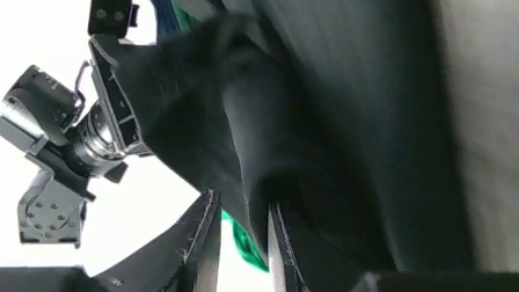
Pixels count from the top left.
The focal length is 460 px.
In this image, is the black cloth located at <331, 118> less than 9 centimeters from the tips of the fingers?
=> Yes.
